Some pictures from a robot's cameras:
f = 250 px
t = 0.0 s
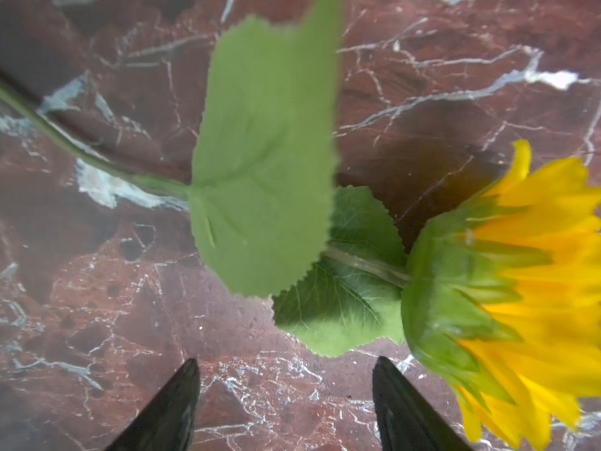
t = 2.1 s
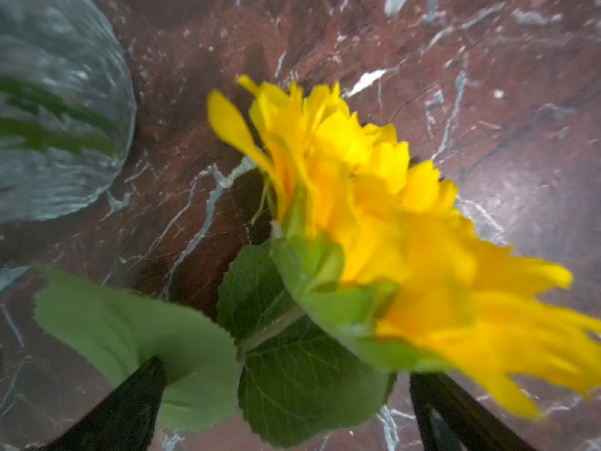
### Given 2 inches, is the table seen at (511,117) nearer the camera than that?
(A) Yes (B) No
(B)

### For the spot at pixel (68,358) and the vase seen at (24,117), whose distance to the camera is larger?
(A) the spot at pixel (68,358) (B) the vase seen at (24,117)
(A)

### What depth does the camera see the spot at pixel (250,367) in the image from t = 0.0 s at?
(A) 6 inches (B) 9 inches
(A)

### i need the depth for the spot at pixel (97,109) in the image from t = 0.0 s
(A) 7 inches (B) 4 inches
(B)

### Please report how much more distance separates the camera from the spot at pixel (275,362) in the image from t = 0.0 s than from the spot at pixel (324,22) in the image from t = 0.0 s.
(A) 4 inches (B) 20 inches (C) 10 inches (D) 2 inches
(D)

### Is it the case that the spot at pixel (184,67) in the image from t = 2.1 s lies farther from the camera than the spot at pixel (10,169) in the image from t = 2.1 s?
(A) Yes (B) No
(A)

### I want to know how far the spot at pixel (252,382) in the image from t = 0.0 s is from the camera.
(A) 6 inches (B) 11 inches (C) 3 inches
(A)

